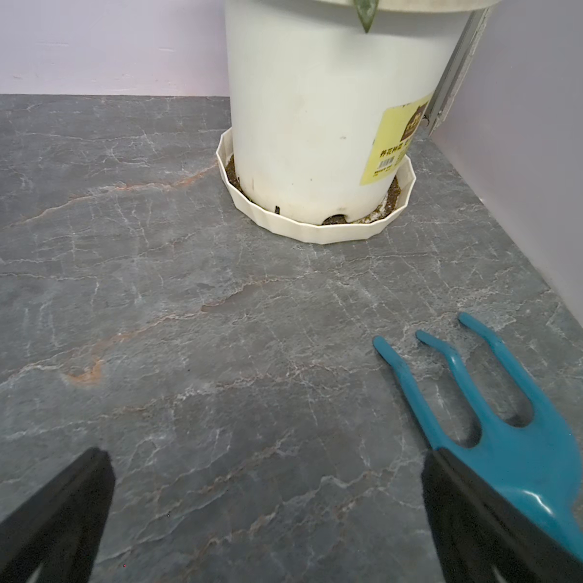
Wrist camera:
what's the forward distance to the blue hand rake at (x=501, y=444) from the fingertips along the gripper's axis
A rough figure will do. 46mm more.
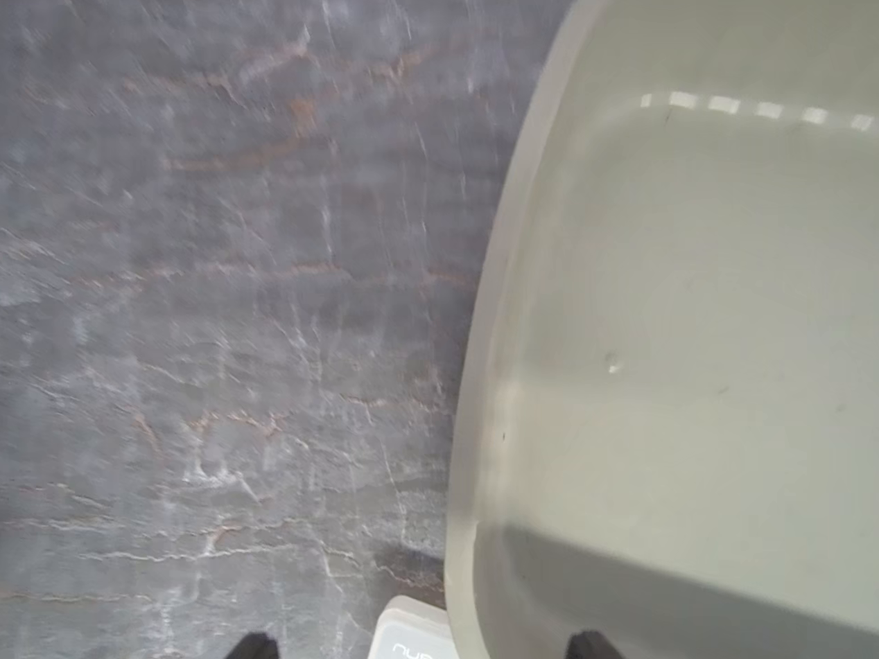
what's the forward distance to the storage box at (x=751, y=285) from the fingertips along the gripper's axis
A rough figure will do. 130mm more.
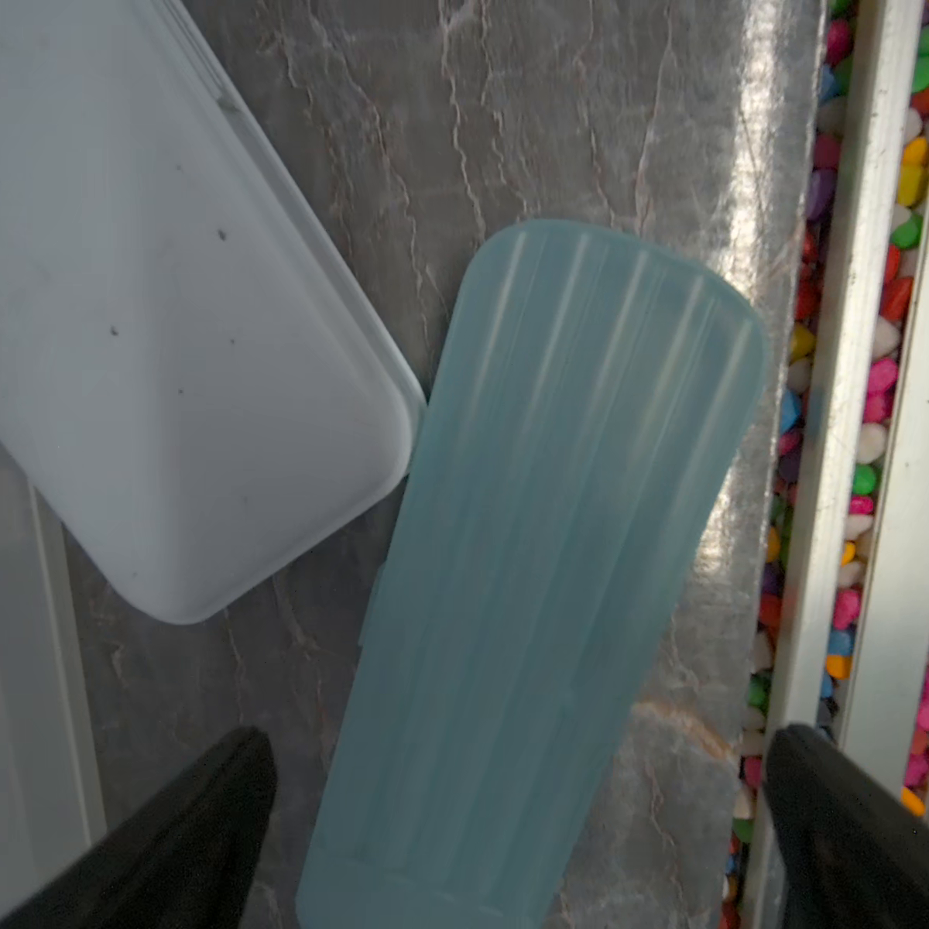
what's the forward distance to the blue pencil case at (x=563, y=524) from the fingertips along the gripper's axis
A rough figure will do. 51mm more.
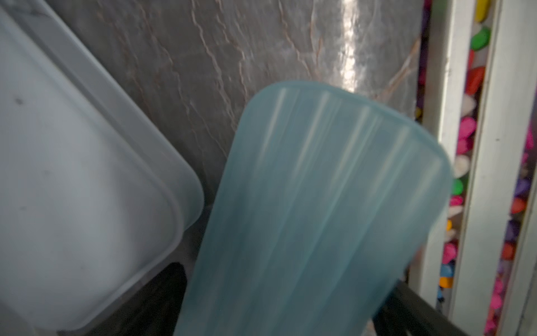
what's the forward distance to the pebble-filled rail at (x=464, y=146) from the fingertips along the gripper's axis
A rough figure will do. 20mm more.
